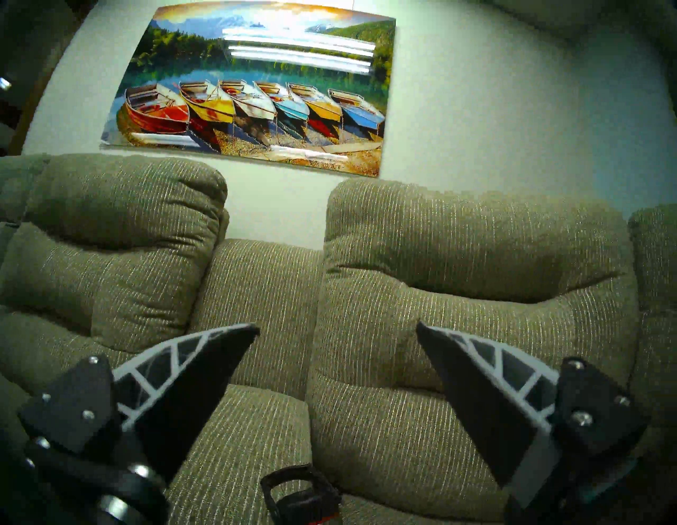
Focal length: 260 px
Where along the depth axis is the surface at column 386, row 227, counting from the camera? 21.4 in
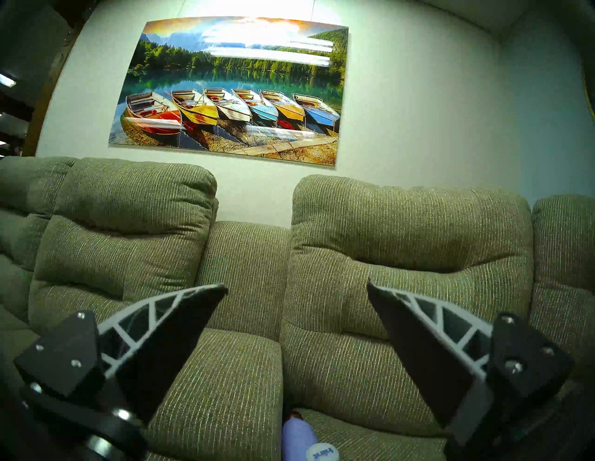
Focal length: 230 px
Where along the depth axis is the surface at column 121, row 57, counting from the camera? 41.0 in
